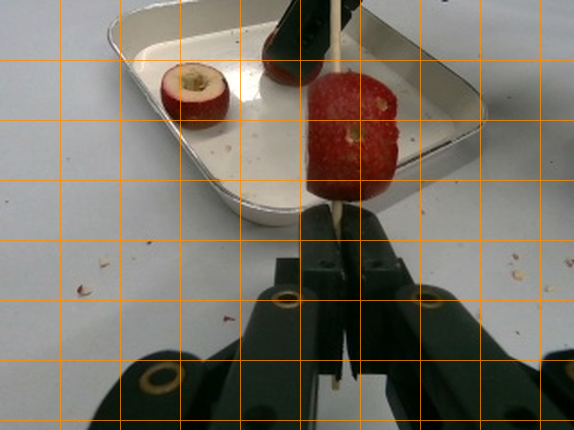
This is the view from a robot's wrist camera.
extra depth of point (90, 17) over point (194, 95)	0.062 m.
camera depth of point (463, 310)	0.064 m.
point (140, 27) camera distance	0.201 m.
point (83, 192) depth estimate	0.149 m.
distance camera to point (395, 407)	0.070 m.
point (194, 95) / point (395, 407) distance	0.136 m.
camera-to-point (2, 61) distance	0.188 m.
